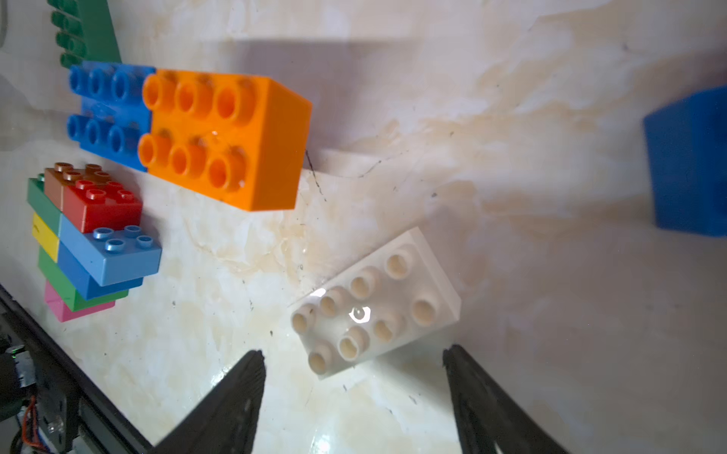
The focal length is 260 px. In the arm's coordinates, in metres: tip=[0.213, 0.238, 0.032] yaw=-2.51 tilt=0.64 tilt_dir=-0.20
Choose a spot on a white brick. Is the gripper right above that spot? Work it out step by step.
White brick: pixel (377, 302)
Where the gripper would land: (358, 362)
Offset right in the picture ~ 0.007 m
Offset up in the picture ~ 0.022 m
Picture right, in the arm's axes = (cos(yaw), sin(yaw)) = (cos(-2.51), sin(-2.51)) = (-0.807, -0.590)
Picture up, in the arm's axes = (-sin(yaw), cos(yaw)) = (0.590, -0.807)
Move = offset right * picture right + offset up * picture up = 0.007 * (-0.807, -0.590) + 0.022 * (0.590, -0.807) = (0.007, -0.022) m
New position = tip + move = (0.213, 0.238) + (0.007, -0.022) = (0.220, 0.216) m
Distance to move = sqrt(0.007**2 + (-0.022)**2) = 0.023 m
Lined up (within 0.02 m)? 0.023 >= 0.02, so no
